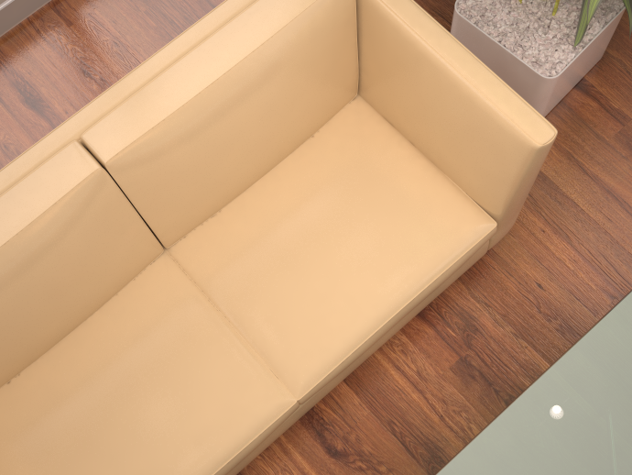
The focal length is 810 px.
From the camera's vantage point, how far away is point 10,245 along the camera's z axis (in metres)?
1.91

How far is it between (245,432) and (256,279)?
16.8 inches

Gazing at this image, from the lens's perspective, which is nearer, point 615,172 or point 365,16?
point 365,16

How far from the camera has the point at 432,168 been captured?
7.82 feet

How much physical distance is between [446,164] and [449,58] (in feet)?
1.23

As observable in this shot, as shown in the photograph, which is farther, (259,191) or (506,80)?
(506,80)

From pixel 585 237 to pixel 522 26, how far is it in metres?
0.73

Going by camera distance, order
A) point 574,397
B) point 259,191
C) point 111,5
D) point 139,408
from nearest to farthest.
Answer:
point 574,397
point 139,408
point 259,191
point 111,5

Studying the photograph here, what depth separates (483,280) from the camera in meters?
2.67

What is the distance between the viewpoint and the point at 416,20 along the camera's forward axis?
2099 mm

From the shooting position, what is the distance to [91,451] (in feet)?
6.98

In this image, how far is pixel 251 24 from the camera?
2085 mm

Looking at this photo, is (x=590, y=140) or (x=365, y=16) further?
(x=590, y=140)

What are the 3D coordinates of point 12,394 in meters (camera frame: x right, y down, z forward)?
(-0.83, 0.43, 2.22)

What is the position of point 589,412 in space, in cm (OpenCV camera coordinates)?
(67, 43, 195)

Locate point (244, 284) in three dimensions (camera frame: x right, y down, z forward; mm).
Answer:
(-203, 134, 2280)

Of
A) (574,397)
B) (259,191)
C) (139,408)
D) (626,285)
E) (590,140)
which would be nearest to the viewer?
(574,397)

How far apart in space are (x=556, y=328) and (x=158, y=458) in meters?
1.32

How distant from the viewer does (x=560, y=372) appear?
199cm

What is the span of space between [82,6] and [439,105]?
5.38ft

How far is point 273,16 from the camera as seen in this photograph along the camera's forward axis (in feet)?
6.84

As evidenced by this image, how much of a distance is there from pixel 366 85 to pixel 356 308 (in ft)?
2.23

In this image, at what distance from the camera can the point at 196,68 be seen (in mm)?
2047
